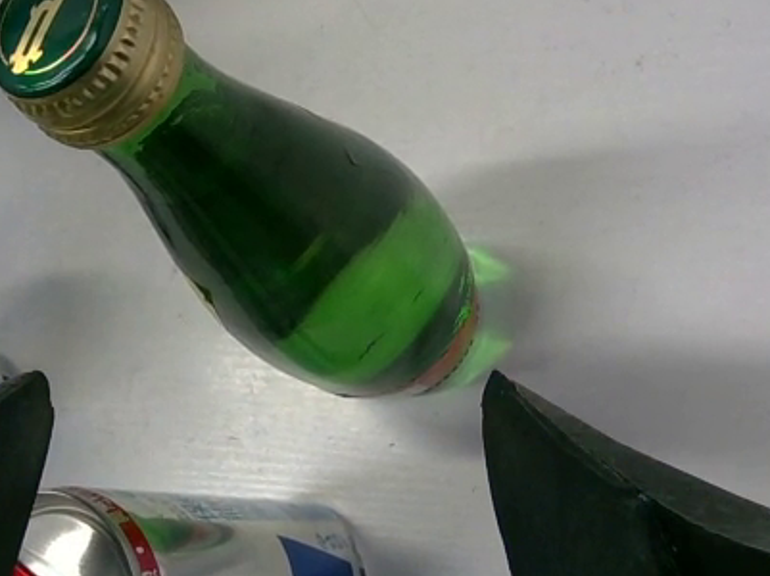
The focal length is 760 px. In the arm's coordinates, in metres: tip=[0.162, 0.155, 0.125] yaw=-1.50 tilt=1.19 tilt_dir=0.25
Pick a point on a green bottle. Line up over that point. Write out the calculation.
Green bottle: at (285, 221)
Where the gripper would land: (427, 449)
Error right in the picture ≈ 0.007 m (measured parallel to the ground, though from here the point appears left of the landing spot)
Error up in the picture ≈ 0.034 m
Picture right, in the arm's axes = (cos(yaw), sin(yaw)) = (cos(-1.50), sin(-1.50)) = (0.071, -0.997)
Picture up, in the arm's axes = (-sin(yaw), cos(yaw)) = (0.997, 0.071)
Move = error right × picture right + error up × picture up = 0.007 × (0.071, -0.997) + 0.034 × (0.997, 0.071) = (0.034, -0.005) m
Goal = tip + move = (0.162, 0.155) + (0.034, -0.005) = (0.196, 0.150) m
Length of the move = √(0.034² + (-0.005)²) = 0.034 m
Lined up before the move (within 0.02 m)? 0.034 ≥ 0.02, so no
